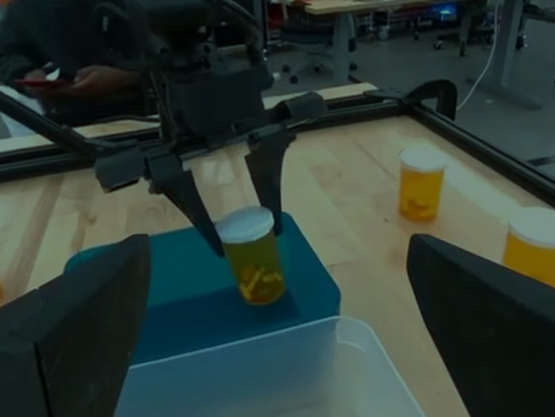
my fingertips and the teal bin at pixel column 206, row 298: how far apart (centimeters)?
29.0

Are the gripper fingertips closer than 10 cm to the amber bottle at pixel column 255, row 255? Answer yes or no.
No

